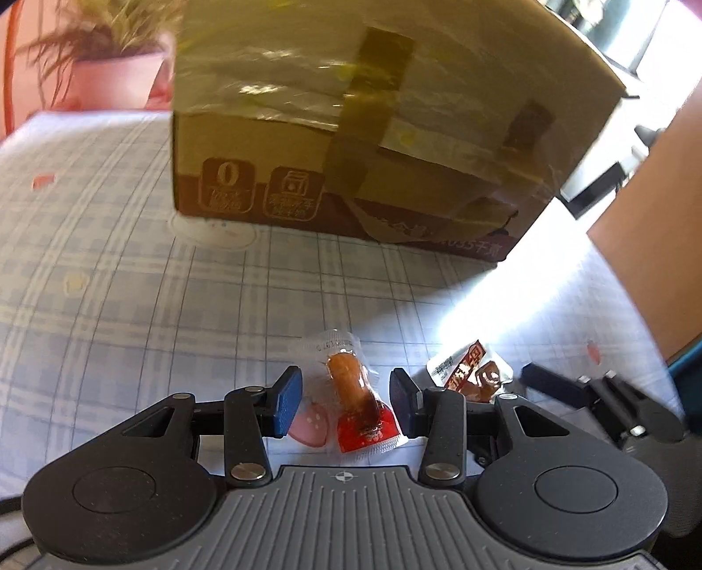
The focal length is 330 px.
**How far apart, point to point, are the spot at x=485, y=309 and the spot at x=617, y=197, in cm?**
Just about 48.7cm.

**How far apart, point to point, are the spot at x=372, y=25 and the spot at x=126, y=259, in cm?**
Just about 19.6cm.

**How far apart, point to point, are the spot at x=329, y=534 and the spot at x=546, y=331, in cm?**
Just about 28.3cm.

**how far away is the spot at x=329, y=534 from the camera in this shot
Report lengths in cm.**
Maybe 4.3cm.

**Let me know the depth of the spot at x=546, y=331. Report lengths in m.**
0.260m, roughly.

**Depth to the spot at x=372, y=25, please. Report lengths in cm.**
12.7cm or so.

